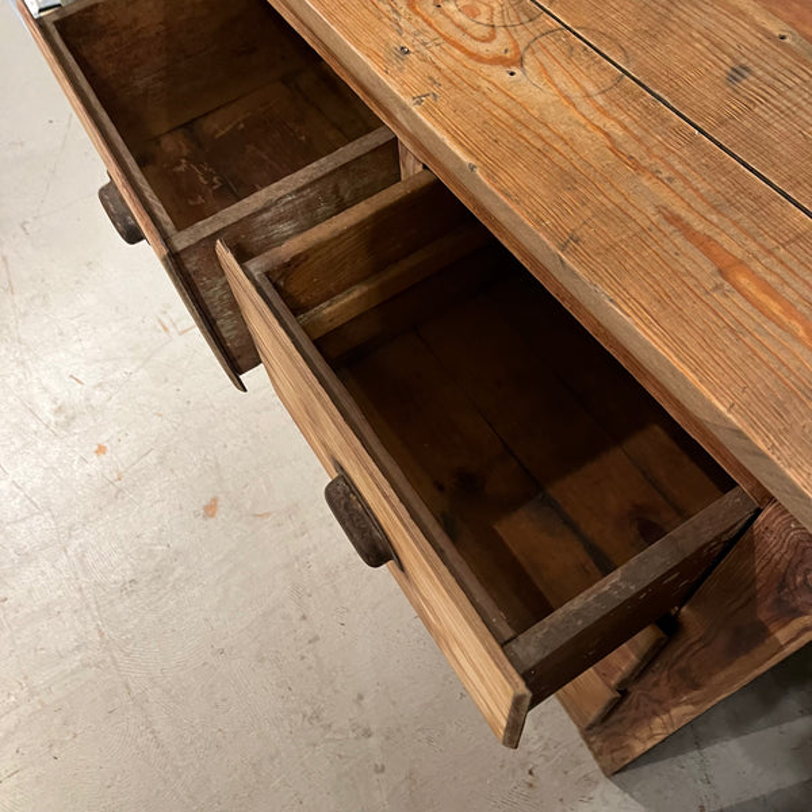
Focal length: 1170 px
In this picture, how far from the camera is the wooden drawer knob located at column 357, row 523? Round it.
107 centimetres
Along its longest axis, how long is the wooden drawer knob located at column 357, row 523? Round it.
9 centimetres
